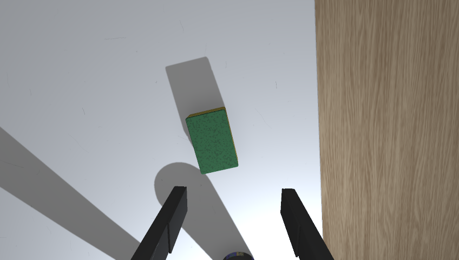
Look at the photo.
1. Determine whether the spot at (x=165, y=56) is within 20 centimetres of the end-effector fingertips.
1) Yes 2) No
2
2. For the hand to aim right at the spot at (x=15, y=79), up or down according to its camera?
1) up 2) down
1
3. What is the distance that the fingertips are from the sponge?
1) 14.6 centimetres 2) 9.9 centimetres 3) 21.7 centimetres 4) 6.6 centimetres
3
